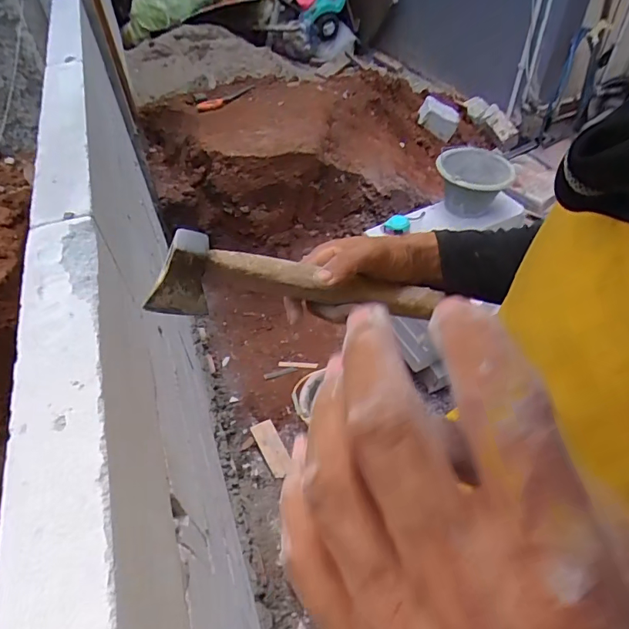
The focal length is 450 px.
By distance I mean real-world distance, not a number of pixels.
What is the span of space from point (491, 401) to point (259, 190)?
6.168ft

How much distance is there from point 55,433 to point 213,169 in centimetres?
168.8

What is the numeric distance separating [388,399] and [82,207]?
1.869 ft

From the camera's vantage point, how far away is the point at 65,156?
65.7cm

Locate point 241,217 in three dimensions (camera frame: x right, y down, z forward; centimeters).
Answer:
(-31.1, -41.3, 193.1)

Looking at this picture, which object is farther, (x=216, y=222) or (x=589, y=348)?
(x=216, y=222)

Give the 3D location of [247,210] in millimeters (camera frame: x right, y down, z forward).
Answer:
(-285, -441, 1912)

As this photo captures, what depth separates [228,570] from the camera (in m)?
0.832

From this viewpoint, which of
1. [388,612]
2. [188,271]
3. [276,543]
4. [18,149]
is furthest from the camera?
[18,149]

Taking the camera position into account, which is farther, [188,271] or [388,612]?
[188,271]

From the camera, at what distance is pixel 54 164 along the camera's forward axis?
636mm

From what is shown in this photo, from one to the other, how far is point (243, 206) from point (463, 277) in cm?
156.3

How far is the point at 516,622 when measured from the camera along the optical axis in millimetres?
98

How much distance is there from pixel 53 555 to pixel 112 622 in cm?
6.5

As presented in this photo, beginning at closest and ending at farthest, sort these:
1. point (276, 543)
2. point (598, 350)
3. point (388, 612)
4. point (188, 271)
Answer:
point (388, 612)
point (598, 350)
point (188, 271)
point (276, 543)

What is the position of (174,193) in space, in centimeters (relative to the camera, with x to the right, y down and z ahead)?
(-59.9, -51.7, 193.8)

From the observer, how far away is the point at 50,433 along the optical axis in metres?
0.367

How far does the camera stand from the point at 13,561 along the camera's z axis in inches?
11.99

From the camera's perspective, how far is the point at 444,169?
1681 millimetres

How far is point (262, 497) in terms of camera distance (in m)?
1.421

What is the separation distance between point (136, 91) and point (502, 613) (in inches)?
104.04

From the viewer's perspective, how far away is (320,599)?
13.4cm
